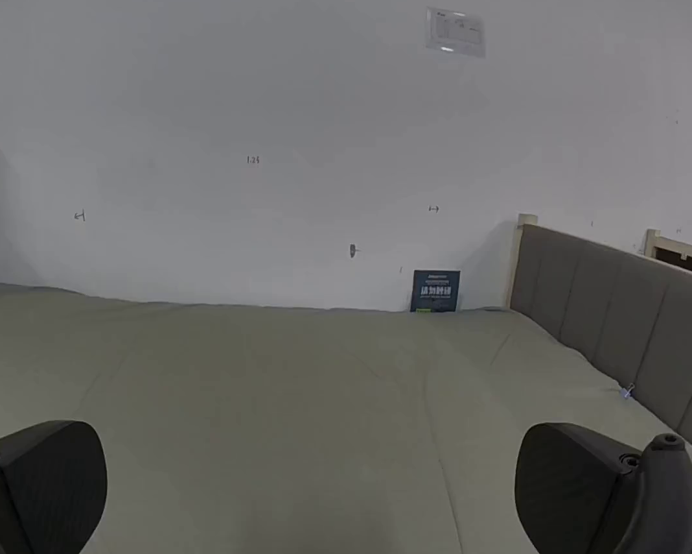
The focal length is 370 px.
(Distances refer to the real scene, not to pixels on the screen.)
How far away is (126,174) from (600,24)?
6.437 feet

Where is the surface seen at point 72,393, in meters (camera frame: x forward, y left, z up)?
(0.550, 0.513, -0.233)

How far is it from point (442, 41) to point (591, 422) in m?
1.180

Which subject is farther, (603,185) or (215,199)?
(603,185)

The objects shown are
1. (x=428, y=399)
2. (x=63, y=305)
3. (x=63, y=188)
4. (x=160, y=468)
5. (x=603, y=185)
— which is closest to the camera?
(x=160, y=468)

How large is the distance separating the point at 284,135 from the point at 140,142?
49.1cm

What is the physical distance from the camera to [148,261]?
113.9cm

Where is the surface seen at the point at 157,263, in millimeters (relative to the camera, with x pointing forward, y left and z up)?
(1144, 639, 41)

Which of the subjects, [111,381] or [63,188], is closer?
[111,381]

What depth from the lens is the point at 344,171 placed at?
3.761 feet

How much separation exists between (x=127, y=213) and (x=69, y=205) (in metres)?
0.251

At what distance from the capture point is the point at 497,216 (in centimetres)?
124.4

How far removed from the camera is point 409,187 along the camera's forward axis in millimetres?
1185

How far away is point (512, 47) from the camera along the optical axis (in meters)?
1.080

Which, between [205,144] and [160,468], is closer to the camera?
[160,468]

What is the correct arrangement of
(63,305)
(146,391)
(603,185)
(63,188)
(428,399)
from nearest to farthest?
(146,391) → (428,399) → (63,305) → (63,188) → (603,185)

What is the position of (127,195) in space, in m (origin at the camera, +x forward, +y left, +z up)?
(1.074, 0.735, 0.268)

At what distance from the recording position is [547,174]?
1.222m

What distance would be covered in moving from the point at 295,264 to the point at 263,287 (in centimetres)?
13.4

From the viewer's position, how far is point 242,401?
2.108ft

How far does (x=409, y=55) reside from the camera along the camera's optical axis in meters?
1.062

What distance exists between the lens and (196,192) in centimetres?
110.3

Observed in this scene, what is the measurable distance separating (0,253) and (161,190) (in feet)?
2.712
